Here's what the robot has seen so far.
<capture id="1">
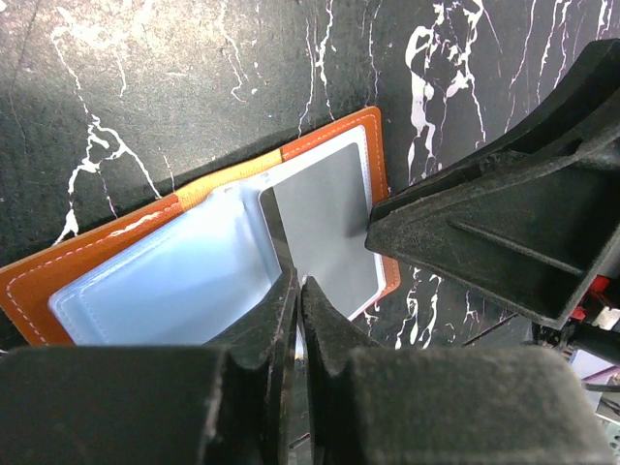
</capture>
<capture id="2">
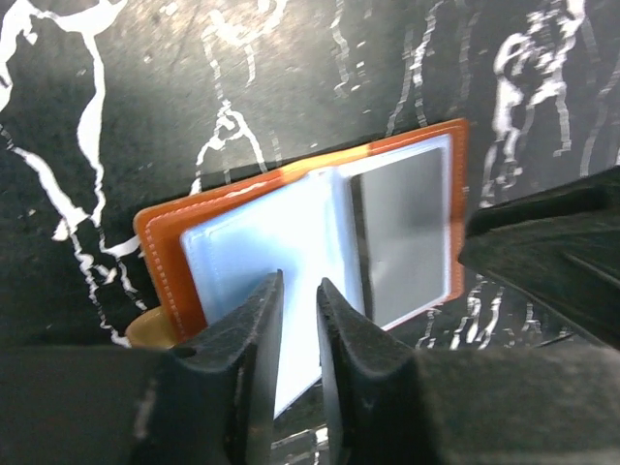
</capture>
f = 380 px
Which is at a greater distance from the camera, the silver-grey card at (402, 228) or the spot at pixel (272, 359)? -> I think the silver-grey card at (402, 228).
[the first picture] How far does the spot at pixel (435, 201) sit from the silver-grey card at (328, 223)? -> The distance is about 4.8 centimetres.
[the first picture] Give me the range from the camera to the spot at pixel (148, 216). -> It's roughly 13.1 centimetres from the lens.
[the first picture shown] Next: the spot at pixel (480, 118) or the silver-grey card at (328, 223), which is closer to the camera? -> Going with the silver-grey card at (328, 223).
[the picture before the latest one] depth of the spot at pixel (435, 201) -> Looks like 15.0 centimetres.
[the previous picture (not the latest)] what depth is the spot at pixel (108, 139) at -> Close to 12.0 centimetres.
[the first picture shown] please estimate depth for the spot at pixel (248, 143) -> It's 14.7 centimetres away.
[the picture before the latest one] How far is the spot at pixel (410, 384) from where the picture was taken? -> Somewhere near 3.2 centimetres.
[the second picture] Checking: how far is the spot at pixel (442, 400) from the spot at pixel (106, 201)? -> About 13.2 centimetres.
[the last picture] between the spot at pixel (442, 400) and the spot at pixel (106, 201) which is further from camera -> Farther: the spot at pixel (106, 201)
